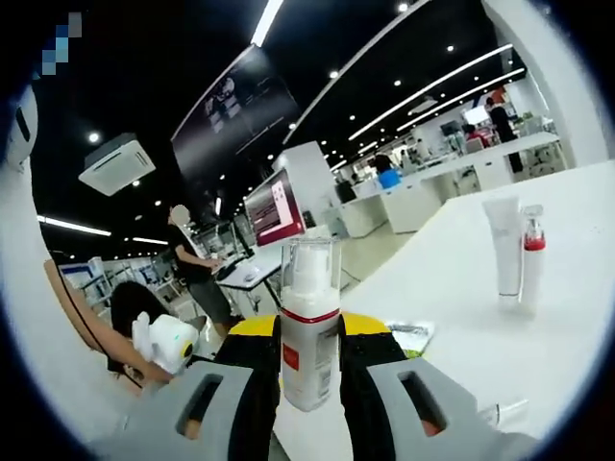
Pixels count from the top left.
(1) Does the spot at [311, 187] lie beyond 2.3 metres of the camera? Answer yes or no.
Solution: yes
(2) Does the spot at [346, 143] lie beyond 3 metres of the camera? Answer yes or no.
Solution: yes
(3) Does the spot at [224, 124] lie beyond 0.25 metres of the camera? Answer yes or no.
Solution: yes
(4) Does the pump bottle seen at [307, 325] lie beyond 0.2 metres of the camera? Answer yes or no.
Solution: no
